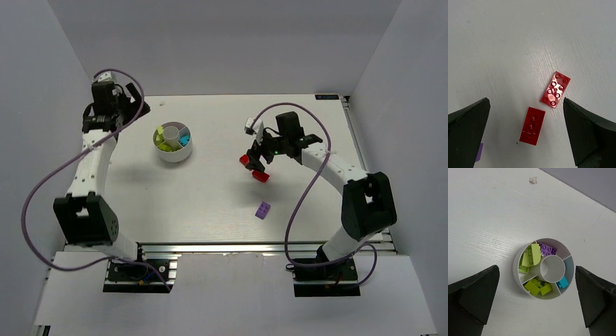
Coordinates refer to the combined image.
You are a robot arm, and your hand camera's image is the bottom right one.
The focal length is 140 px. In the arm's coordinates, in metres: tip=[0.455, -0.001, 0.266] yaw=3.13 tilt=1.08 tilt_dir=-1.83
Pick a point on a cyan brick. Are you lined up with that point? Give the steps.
Cyan brick: at (562, 282)
Going straight down, the gripper lands at: (502, 270)
Error right in the picture ≈ 0.135 m
Error up in the picture ≈ -0.029 m
Picture right, in the arm's axes = (cos(yaw), sin(yaw)) = (cos(3.13), sin(3.13)) = (-1.000, 0.012)
Picture up, in the arm's axes = (-sin(yaw), cos(yaw)) = (-0.012, -1.000)
Move = error right × picture right + error up × picture up = 0.135 × (-1.000, 0.012) + (-0.029) × (-0.012, -1.000) = (-0.135, 0.031) m
New position = tip + move = (0.455, -0.001) + (-0.135, 0.031) = (0.320, 0.030) m
Distance to move = √((-0.135)² + 0.031²) = 0.139 m
Lined up (within 0.02 m)? 0.139 ≥ 0.02, so no
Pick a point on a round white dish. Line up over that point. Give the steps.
Round white dish: at (515, 269)
Going straight down, the gripper lands at: (502, 270)
Error right in the picture ≈ 0.020 m
Error up in the picture ≈ 0.002 m
Picture right, in the arm's axes = (cos(yaw), sin(yaw)) = (cos(3.13), sin(3.13)) = (-1.000, 0.012)
Picture up, in the arm's axes = (-sin(yaw), cos(yaw)) = (-0.012, -1.000)
Move = error right × picture right + error up × picture up = 0.020 × (-1.000, 0.012) + 0.002 × (-0.012, -1.000) = (-0.020, -0.002) m
New position = tip + move = (0.455, -0.001) + (-0.020, -0.002) = (0.435, -0.003) m
Distance to move = √((-0.020)² + (-0.002)²) = 0.02010 m
Already lined up (within 0.02 m)? 0.02010 ≥ 0.02, so no
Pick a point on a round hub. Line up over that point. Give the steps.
Round hub: at (552, 268)
Going straight down, the gripper lands at: (502, 270)
Error right in the picture ≈ 0.103 m
Error up in the picture ≈ 0.006 m
Picture right, in the arm's axes = (cos(yaw), sin(yaw)) = (cos(3.13), sin(3.13)) = (-1.000, 0.012)
Picture up, in the arm's axes = (-sin(yaw), cos(yaw)) = (-0.012, -1.000)
Move = error right × picture right + error up × picture up = 0.103 × (-1.000, 0.012) + 0.006 × (-0.012, -1.000) = (-0.103, -0.005) m
New position = tip + move = (0.455, -0.001) + (-0.103, -0.005) = (0.352, -0.006) m
Distance to move = √((-0.103)² + (-0.005)²) = 0.103 m
Already lined up (within 0.02 m)? 0.103 ≥ 0.02, so no
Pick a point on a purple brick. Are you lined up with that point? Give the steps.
Purple brick: at (548, 250)
Going straight down, the gripper lands at: (502, 270)
Error right in the picture ≈ 0.115 m
Error up in the picture ≈ 0.055 m
Picture right, in the arm's axes = (cos(yaw), sin(yaw)) = (cos(3.13), sin(3.13)) = (-1.000, 0.012)
Picture up, in the arm's axes = (-sin(yaw), cos(yaw)) = (-0.012, -1.000)
Move = error right × picture right + error up × picture up = 0.115 × (-1.000, 0.012) + 0.055 × (-0.012, -1.000) = (-0.116, -0.054) m
New position = tip + move = (0.455, -0.001) + (-0.116, -0.054) = (0.339, -0.055) m
Distance to move = √((-0.116)² + (-0.054)²) = 0.128 m
Lined up (within 0.02 m)? 0.128 ≥ 0.02, so no
